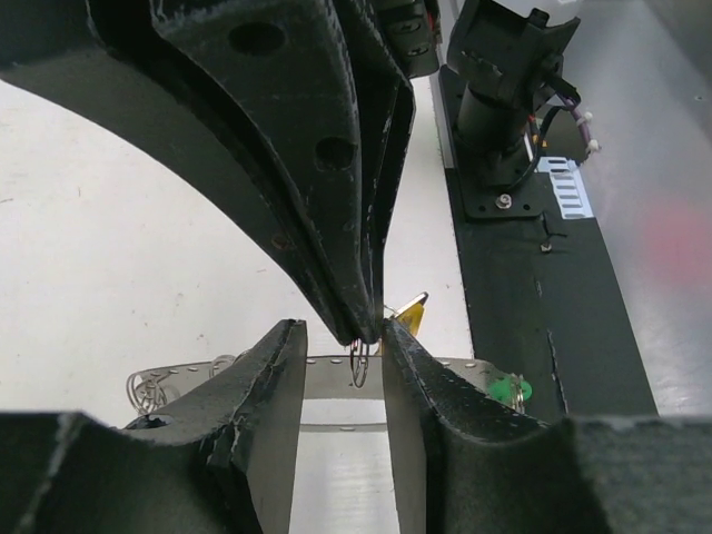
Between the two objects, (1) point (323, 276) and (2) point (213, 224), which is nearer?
(1) point (323, 276)

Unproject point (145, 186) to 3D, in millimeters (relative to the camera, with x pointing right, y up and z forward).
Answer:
(-197, 75, 446)

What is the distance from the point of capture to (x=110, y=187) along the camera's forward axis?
445 millimetres

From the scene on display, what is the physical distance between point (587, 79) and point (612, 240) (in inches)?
8.06

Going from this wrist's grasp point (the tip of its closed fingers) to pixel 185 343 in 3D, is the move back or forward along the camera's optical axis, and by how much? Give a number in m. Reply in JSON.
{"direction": "forward", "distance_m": 0.230}

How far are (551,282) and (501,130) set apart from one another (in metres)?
0.14

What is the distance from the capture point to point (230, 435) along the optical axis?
0.213 feet

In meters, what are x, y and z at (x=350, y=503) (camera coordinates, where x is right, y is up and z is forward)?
(-0.004, -0.161, 0.327)

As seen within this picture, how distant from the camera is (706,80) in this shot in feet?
1.72

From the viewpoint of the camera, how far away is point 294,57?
2.87 inches

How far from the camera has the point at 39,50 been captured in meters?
0.07

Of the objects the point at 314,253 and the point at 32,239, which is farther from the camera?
the point at 32,239

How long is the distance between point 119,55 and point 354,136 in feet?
0.14

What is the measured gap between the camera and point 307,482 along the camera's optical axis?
33.3 cm

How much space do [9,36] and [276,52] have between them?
0.04 meters

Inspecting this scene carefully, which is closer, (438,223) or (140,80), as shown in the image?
(140,80)

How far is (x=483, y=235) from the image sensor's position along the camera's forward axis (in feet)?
1.41

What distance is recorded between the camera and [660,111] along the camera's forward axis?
50.3 centimetres

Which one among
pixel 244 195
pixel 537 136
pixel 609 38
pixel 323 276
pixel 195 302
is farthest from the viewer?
pixel 609 38

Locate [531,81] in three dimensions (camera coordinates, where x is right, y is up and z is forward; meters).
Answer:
(0.133, 0.140, 0.368)

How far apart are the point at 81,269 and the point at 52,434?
43.1cm

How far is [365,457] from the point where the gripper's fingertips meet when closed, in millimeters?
224

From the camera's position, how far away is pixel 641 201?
0.45 m

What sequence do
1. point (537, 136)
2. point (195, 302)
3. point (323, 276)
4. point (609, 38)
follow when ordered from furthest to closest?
point (609, 38), point (537, 136), point (195, 302), point (323, 276)

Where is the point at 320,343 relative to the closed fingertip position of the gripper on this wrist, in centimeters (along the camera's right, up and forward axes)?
(-2.3, -4.0, 22.9)

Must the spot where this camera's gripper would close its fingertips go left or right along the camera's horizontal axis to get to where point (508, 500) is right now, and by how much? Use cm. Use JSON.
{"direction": "right", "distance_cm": 1.8}

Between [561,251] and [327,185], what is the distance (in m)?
0.37
